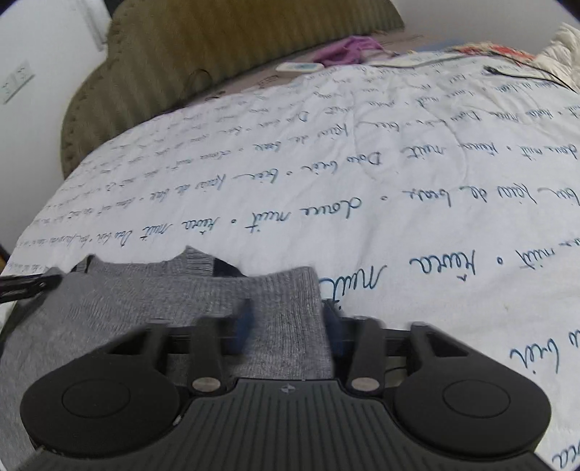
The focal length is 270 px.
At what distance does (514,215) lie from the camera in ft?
0.454

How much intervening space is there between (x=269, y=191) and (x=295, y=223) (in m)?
0.054

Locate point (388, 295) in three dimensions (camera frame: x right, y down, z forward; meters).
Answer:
(0.054, 0.028, 0.137)

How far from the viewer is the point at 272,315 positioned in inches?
5.14

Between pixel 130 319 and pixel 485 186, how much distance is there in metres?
0.277

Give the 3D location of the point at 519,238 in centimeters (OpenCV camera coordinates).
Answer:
(15.0, -0.3, 12.7)

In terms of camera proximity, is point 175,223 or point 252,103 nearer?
point 175,223

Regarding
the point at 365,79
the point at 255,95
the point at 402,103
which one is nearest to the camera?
the point at 402,103

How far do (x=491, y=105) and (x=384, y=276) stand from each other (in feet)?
0.911

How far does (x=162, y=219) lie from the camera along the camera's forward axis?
0.861 ft

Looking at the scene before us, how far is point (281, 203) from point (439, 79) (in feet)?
1.133

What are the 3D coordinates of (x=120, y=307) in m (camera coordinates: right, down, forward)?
(-0.123, 0.046, 0.165)

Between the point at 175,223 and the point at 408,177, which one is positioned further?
the point at 175,223

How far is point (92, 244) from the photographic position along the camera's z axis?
0.933ft

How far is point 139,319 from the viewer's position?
0.152 m

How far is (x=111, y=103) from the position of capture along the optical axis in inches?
28.49

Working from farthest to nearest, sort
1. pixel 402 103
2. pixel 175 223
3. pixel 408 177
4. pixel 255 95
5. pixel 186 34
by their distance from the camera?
pixel 186 34 → pixel 255 95 → pixel 402 103 → pixel 175 223 → pixel 408 177

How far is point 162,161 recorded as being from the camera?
0.380 metres

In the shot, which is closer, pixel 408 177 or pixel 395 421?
pixel 395 421

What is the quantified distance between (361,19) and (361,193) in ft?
5.266

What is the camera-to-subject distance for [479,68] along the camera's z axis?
0.904ft

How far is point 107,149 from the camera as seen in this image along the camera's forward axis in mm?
585

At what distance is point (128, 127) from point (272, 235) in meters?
0.956
